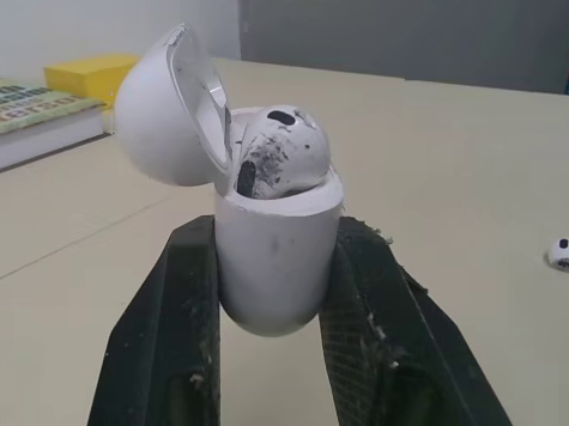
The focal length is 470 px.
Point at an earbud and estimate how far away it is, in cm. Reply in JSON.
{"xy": [284, 160], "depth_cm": 6.9}
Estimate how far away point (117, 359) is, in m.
0.062
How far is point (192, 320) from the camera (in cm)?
6.3
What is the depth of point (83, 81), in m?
0.591
